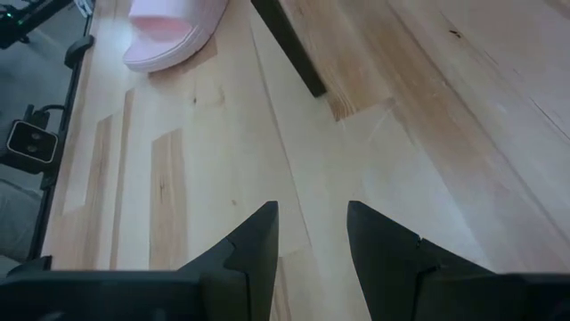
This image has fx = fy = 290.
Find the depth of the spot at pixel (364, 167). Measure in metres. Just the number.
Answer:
0.192
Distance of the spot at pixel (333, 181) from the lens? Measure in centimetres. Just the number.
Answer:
19.6
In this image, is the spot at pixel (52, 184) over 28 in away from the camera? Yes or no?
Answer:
No
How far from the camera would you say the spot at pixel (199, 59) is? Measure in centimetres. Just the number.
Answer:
31.9
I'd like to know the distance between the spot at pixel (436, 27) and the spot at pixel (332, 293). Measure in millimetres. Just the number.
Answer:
202
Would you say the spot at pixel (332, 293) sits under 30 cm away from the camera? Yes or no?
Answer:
Yes
